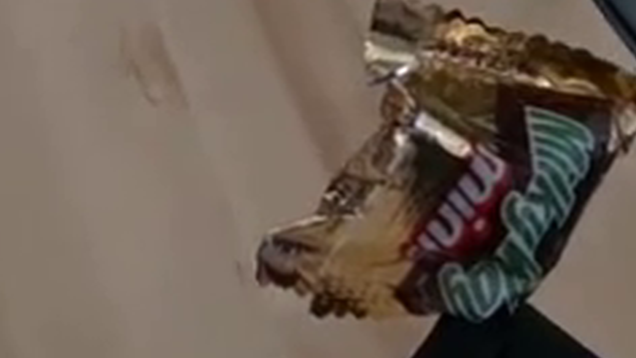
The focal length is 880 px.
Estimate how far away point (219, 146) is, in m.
0.31
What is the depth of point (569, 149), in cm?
9.9
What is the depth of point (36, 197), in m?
0.27
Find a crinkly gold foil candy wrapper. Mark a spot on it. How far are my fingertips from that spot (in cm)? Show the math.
Where the fingertips would meet: pixel (474, 345), depth ~ 11.0 cm
Crinkly gold foil candy wrapper: pixel (432, 238), depth ~ 9.9 cm
Forward = object depth - fingertip depth = 9.9 - 11.0 = -1.1 cm
Right of the fingertips ~ -0.6 cm
Down from the fingertips ~ -1.4 cm
Total distance = sqrt(forward**2 + right**2 + down**2) = sqrt((-1.1)**2 + (-0.6)**2 + (-1.4)**2) = 1.9 cm
